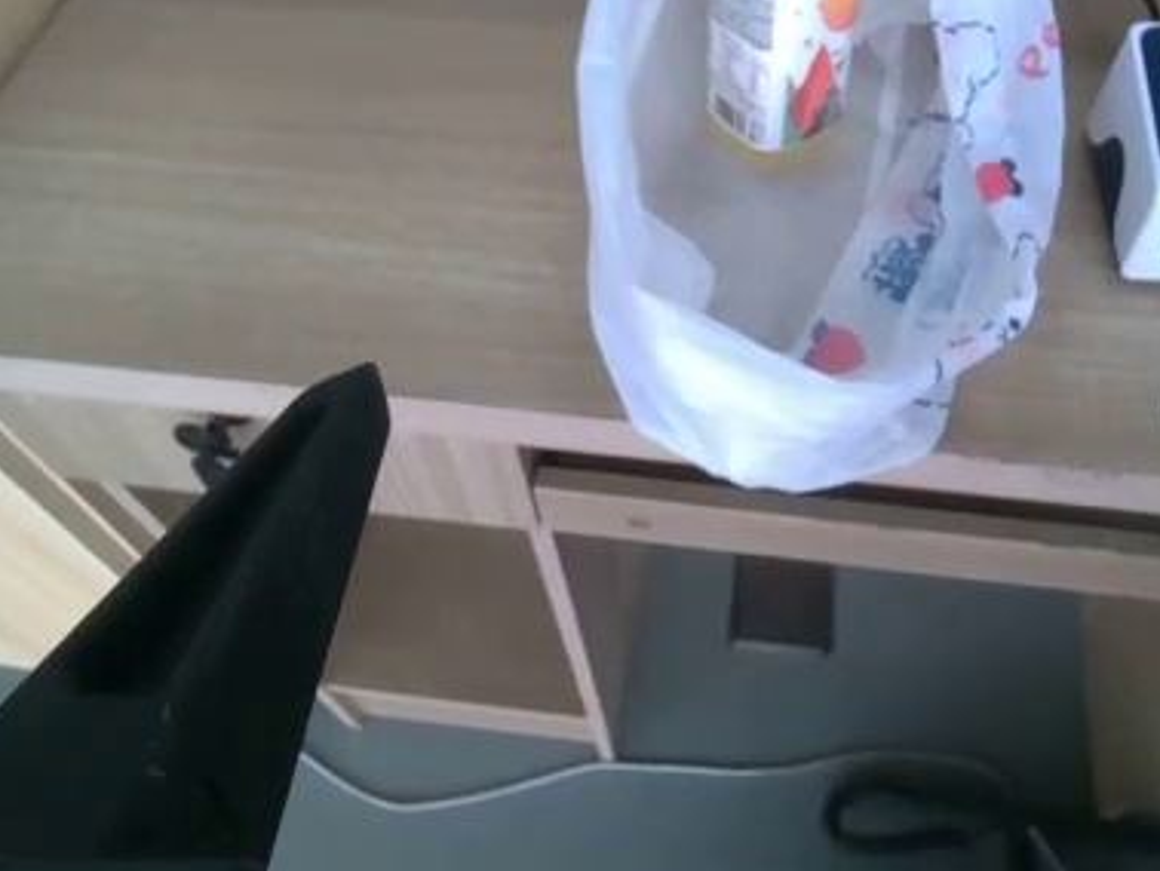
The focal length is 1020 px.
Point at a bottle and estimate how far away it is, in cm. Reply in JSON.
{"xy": [787, 23], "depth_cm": 43.5}
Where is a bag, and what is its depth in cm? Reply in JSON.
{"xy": [799, 292], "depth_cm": 45.6}
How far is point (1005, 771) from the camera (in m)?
1.021
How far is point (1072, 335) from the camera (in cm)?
45.4
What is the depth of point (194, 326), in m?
0.451
